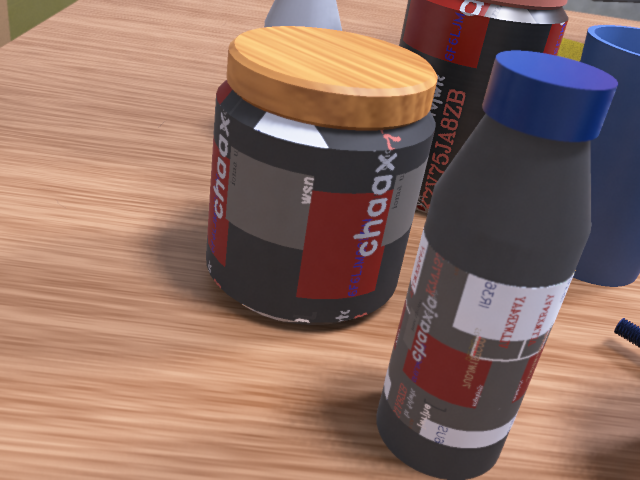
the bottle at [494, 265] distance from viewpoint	0.17 m
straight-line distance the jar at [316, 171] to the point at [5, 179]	0.19 m
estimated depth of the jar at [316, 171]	0.23 m
